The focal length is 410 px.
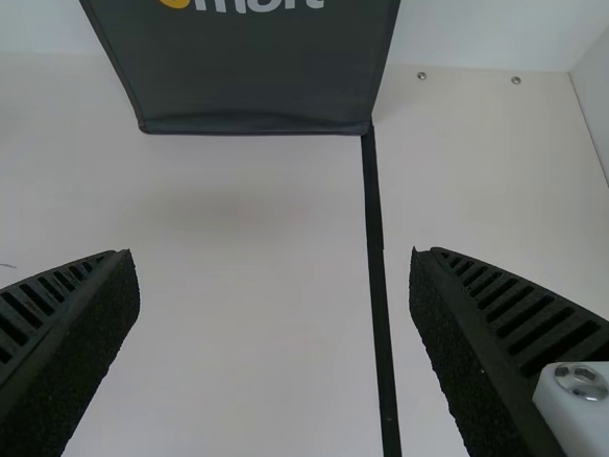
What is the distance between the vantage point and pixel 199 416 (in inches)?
15.26

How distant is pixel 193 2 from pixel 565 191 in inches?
19.16

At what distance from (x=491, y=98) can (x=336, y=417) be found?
47.8 cm

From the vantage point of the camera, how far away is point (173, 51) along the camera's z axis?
0.411m

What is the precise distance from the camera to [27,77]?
21.91 inches

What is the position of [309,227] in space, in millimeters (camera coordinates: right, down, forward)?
(5, -1, 480)

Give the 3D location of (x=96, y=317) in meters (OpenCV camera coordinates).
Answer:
(-0.047, 0.020, 0.091)

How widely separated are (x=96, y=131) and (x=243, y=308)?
11.98 inches

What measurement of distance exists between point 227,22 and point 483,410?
0.390 meters

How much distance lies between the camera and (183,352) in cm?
41.3

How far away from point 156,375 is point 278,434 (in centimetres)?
13.3

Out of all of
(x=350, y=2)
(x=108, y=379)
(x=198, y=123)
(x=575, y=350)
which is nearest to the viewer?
(x=575, y=350)

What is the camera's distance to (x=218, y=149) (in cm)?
52.1

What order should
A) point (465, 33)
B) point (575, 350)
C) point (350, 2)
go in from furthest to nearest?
point (465, 33), point (350, 2), point (575, 350)

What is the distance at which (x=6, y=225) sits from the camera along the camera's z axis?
1.519 ft

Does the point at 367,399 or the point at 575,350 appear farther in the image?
the point at 367,399

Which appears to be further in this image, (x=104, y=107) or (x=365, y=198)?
(x=104, y=107)

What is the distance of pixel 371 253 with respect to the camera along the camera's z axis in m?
0.471

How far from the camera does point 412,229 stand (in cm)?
48.7

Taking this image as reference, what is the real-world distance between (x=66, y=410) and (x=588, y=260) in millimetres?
559

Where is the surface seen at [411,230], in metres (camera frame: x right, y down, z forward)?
(0.126, 0.002, 0.486)

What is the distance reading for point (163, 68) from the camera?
17.07 inches
